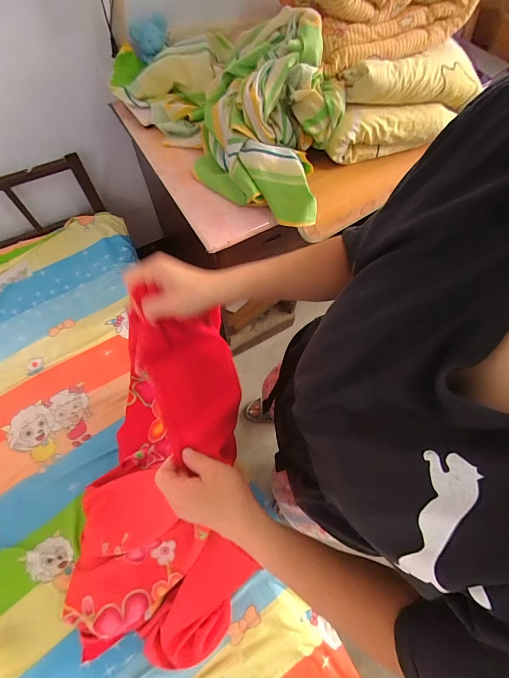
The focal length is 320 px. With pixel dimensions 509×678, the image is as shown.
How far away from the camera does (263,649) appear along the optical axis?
2.418ft

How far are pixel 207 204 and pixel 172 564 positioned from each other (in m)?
0.872

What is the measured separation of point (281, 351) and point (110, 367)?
885 mm

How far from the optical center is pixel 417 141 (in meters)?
0.873

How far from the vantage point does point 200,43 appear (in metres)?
0.969

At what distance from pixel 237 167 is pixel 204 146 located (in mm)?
237

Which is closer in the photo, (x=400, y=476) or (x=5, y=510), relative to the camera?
(x=400, y=476)

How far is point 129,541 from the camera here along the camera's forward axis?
0.708 meters

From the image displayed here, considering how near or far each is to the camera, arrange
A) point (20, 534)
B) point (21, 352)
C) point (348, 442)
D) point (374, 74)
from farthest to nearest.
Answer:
1. point (21, 352)
2. point (20, 534)
3. point (374, 74)
4. point (348, 442)

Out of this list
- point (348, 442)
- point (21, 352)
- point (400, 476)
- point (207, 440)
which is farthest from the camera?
point (21, 352)

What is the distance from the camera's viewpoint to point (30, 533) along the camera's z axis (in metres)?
0.822

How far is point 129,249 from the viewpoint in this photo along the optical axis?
1245 mm

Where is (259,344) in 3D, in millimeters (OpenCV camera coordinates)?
(28, 30, 1650)

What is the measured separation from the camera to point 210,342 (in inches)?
22.74

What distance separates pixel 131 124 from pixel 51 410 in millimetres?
929

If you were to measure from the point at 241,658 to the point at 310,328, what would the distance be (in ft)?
2.544

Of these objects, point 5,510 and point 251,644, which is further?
point 5,510

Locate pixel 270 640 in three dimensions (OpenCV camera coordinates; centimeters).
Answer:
(3.8, 70.7, 74.5)

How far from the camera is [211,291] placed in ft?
1.302

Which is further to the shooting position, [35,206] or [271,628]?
[35,206]

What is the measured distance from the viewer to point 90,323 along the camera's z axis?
3.602ft

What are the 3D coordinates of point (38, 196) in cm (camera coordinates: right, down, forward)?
(-78.2, -51.5, 115.3)

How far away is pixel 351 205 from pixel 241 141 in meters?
0.350
